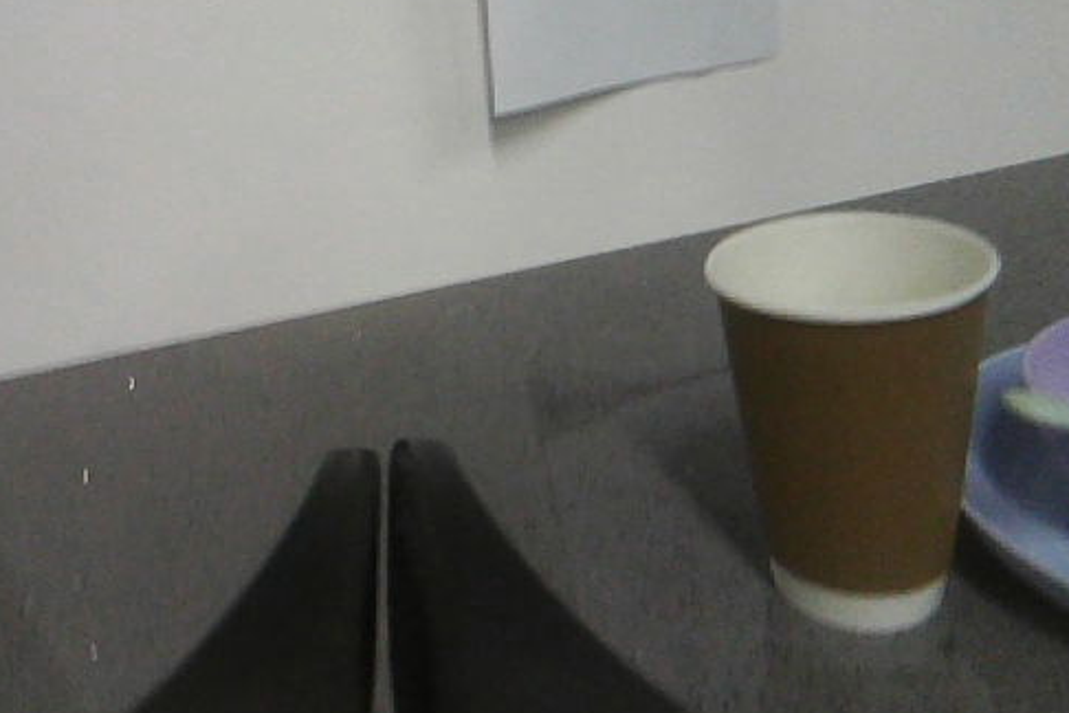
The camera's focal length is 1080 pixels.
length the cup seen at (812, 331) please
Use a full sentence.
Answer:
The physical length of the cup seen at (812, 331) comes to roughly 14.2 cm.
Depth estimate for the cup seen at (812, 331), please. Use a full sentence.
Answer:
The distance between the lens and the cup seen at (812, 331) is 33.3 cm.
